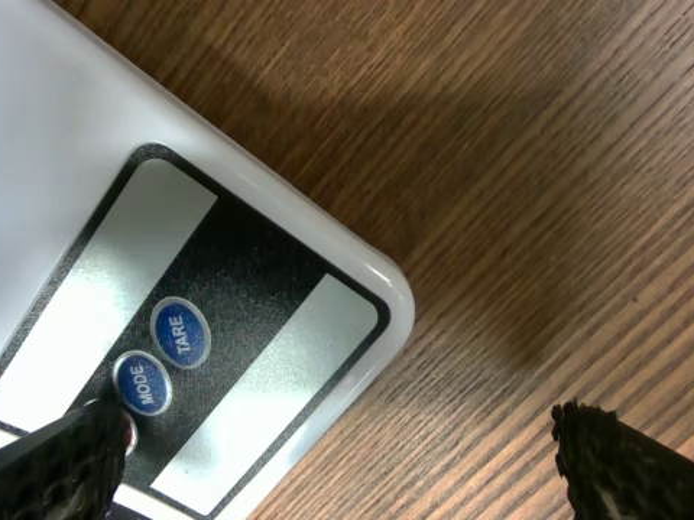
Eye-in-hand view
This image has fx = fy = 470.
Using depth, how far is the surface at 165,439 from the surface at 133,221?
about 47 millimeters
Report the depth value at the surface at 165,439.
about 99 millimeters
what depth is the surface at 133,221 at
about 82 millimeters
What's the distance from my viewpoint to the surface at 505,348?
about 111 millimeters
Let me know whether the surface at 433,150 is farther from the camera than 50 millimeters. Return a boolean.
true
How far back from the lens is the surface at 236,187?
about 82 millimeters
